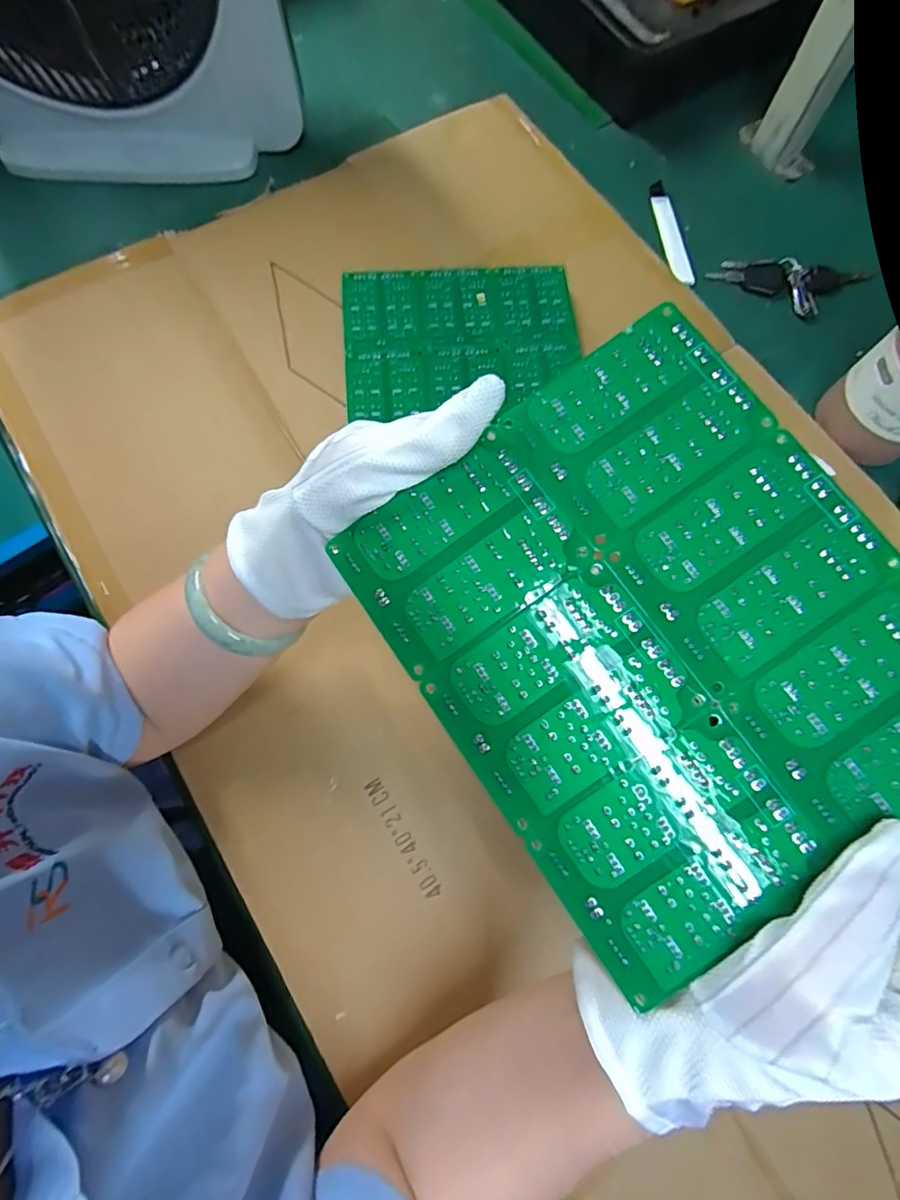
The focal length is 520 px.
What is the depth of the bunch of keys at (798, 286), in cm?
53.6
